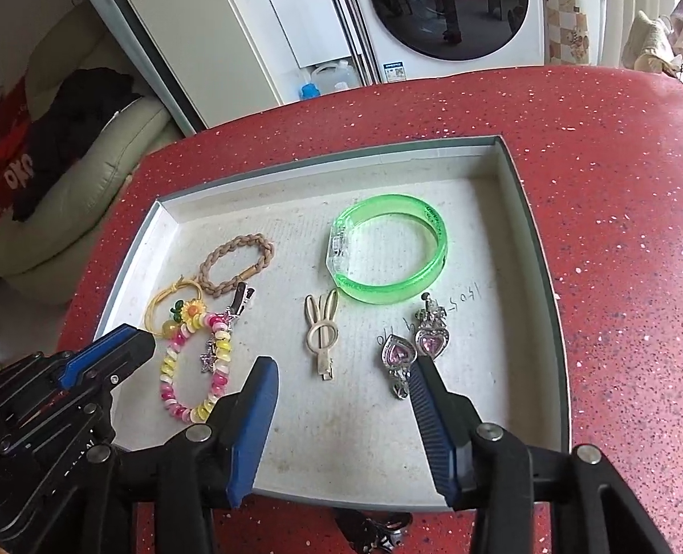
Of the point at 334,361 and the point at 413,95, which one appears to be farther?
the point at 413,95

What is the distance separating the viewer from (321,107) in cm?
35.3

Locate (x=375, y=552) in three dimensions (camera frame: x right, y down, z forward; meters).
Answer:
(0.016, 0.131, 0.128)

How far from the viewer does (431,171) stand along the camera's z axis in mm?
232

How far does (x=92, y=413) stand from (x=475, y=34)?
123.7cm

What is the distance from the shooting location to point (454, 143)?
21.2 cm

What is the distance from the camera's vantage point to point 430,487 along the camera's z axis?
0.138m

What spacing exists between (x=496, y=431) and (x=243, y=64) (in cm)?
97.0

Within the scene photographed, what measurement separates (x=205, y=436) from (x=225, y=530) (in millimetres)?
132

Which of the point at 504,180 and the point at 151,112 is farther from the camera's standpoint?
the point at 151,112

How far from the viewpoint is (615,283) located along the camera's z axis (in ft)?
0.527

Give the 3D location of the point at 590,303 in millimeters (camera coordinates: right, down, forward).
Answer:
(140, 15, 161)

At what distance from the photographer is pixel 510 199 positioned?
0.633 feet

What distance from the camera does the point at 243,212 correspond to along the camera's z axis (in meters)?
0.283

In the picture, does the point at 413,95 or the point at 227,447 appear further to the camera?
the point at 413,95

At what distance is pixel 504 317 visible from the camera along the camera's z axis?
0.170 metres

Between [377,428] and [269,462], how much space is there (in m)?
0.062

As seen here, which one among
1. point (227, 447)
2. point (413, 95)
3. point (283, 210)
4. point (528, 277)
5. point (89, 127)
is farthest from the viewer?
point (89, 127)

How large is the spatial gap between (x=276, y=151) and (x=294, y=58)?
3.150 feet

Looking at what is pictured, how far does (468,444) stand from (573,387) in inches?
4.40

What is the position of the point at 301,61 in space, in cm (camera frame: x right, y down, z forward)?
(-13.8, -75.4, 105.4)

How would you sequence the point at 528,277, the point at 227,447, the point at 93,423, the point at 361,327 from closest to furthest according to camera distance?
the point at 227,447 < the point at 93,423 < the point at 528,277 < the point at 361,327

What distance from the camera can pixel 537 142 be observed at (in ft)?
0.776
